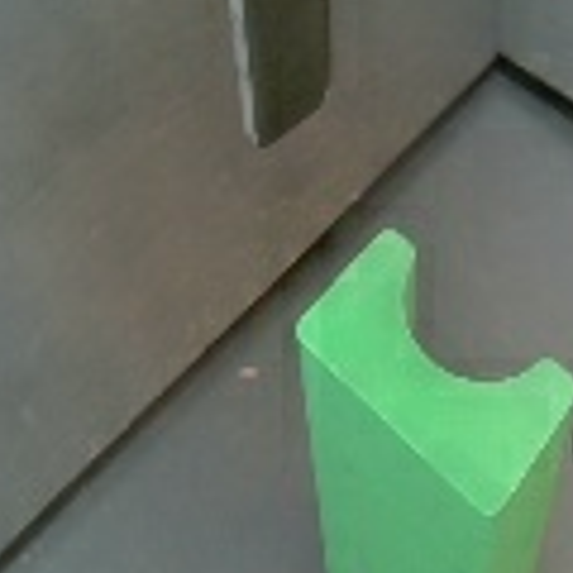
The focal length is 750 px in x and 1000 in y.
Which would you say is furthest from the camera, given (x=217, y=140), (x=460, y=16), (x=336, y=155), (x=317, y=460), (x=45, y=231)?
(x=460, y=16)

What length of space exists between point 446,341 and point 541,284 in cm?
4.8

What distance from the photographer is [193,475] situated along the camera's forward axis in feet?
0.919

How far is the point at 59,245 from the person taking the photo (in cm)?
27.8

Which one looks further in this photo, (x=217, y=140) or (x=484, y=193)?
(x=484, y=193)

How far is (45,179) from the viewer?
0.908 feet

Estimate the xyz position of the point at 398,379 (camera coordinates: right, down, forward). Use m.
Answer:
(0.026, 0.016, 0.168)

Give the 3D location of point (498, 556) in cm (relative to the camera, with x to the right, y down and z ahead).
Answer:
(4.8, 4.6, 16.3)

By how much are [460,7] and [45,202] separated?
8.18 inches

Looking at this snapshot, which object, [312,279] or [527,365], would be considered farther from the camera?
[312,279]

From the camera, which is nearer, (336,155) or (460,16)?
(336,155)

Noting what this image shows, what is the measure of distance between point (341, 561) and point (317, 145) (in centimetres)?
14.7

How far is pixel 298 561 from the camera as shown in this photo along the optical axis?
25.7 cm

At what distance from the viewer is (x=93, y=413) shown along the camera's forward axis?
27.9 cm

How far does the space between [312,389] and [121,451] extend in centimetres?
12.8

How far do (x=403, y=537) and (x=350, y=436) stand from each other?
0.082 ft

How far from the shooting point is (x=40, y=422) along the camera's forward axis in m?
0.271

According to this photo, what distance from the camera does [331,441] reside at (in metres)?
0.191

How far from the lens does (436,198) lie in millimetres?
342

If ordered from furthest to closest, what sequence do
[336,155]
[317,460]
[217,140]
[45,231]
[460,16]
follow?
[460,16] > [336,155] > [217,140] > [45,231] > [317,460]

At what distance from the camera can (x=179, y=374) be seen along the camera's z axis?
0.964 feet

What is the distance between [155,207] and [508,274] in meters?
0.146

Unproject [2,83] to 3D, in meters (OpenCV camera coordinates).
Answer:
(-0.095, -0.050, 0.272)
